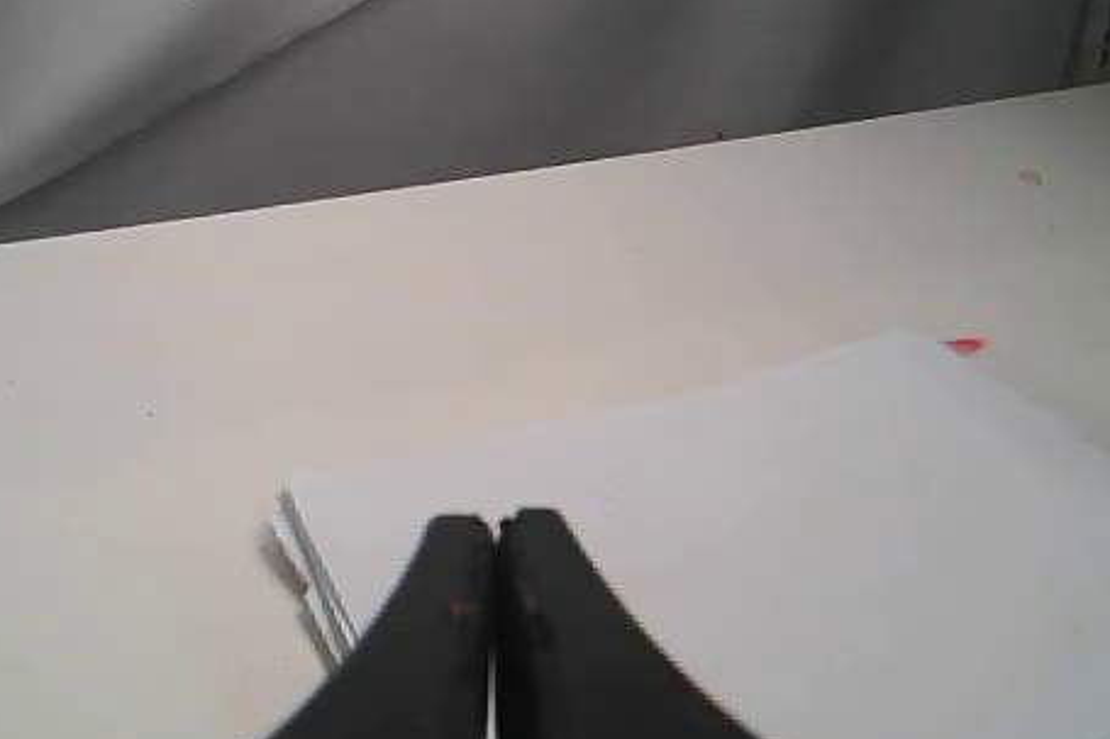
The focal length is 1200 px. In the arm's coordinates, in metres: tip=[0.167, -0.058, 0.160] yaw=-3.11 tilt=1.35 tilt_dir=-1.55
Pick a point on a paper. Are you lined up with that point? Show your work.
Paper: pixel (806, 554)
Going straight down, the gripper lands: below the image
Error right in the image ≈ 0.120 m
Error up in the image ≈ 0.233 m
Image right, in the arm's axes = (cos(yaw), sin(yaw)) = (cos(-3.11), sin(-3.11)) = (-1.000, -0.032)
Image up, in the arm's axes = (-sin(yaw), cos(yaw)) = (0.032, -1.000)
Move = error right × image right + error up × image up = 0.120 × (-1.000, -0.032) + 0.233 × (0.032, -1.000) = (-0.113, -0.237) m
New position = tip + move = (0.167, -0.058) + (-0.113, -0.237) = (0.054, -0.295) m
Length of the move = √((-0.113)² + (-0.237)²) = 0.263 m
Lined up (within 0.02 m)? 0.263 ≥ 0.02, so no
